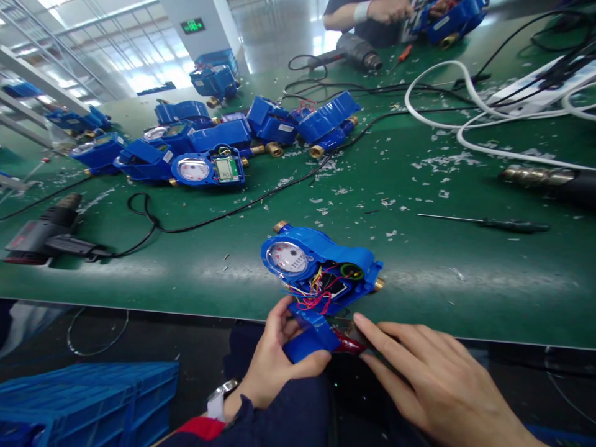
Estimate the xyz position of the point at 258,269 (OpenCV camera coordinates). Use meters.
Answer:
(-0.072, 0.109, 0.336)

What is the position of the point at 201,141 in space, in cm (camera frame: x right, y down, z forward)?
(-22.2, -24.8, 42.7)

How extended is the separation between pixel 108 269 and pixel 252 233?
12.97 inches

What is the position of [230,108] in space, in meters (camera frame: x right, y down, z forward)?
(-0.262, -0.586, 0.729)

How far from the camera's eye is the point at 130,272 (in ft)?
1.18

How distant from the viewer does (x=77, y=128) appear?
0.69 m

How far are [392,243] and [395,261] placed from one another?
0.04m

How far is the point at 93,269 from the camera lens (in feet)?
1.23

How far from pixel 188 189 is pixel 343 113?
425 millimetres

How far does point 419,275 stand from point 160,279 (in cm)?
44.4

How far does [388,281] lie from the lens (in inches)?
11.90

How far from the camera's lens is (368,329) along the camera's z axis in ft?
0.64

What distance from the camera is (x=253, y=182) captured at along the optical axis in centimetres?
45.8

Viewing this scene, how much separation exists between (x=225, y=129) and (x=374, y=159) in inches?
13.49

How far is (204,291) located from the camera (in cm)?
32.1

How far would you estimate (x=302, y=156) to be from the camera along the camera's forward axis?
0.48m

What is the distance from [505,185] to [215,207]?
551mm

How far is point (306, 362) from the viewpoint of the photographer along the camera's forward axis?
0.628 ft
